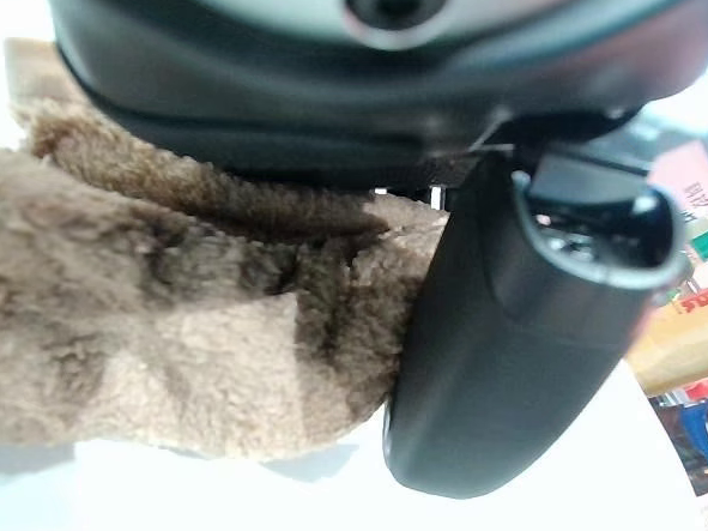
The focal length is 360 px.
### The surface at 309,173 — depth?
0.073 m

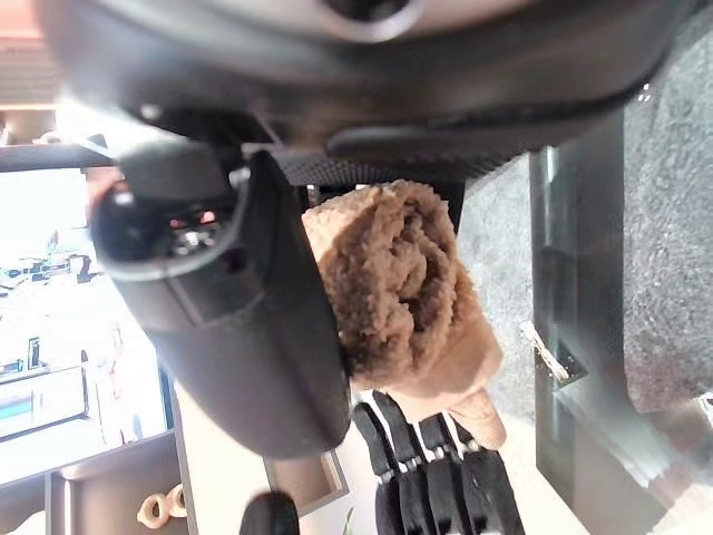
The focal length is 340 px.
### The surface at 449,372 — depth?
0.113 m

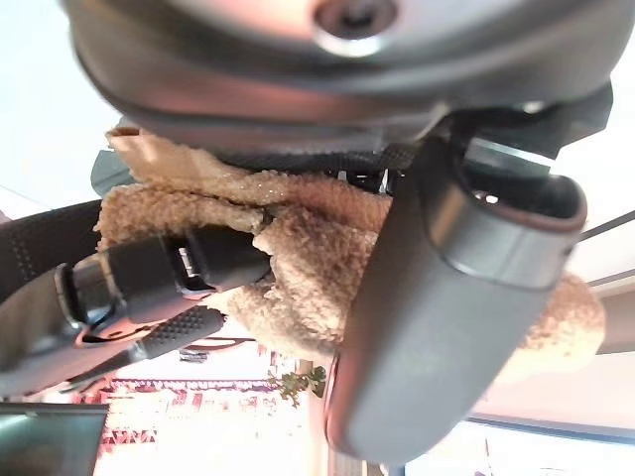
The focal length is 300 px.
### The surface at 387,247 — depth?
0.067 m

